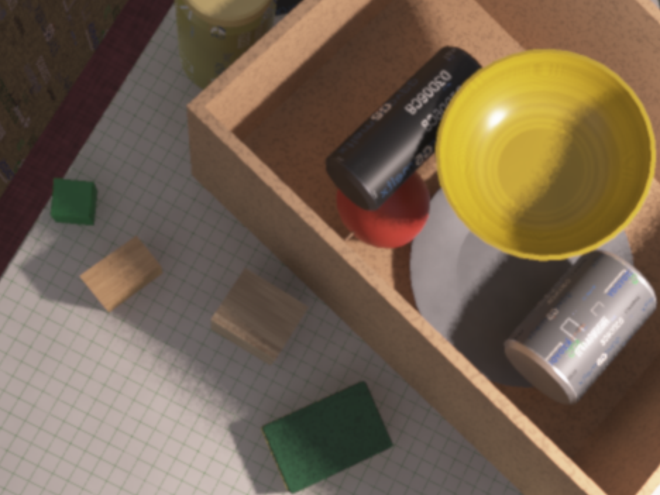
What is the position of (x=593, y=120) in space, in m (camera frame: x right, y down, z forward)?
(0.197, -0.096, 0.706)

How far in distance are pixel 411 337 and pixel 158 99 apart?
1.012 feet

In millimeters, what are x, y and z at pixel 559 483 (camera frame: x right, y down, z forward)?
(160, 165, 651)

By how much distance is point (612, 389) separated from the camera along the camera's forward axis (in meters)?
0.802

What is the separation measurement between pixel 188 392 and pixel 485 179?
0.941 ft

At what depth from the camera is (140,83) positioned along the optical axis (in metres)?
0.806

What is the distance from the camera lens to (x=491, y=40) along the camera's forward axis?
85.0 cm

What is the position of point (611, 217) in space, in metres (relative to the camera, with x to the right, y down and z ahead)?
(0.203, -0.022, 0.676)

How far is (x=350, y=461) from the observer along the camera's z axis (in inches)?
29.23

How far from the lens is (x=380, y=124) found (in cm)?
69.3

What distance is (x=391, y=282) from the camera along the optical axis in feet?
2.612

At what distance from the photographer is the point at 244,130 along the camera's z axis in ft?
2.561

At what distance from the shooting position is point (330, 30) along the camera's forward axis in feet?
2.446

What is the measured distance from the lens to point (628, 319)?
72.6 centimetres
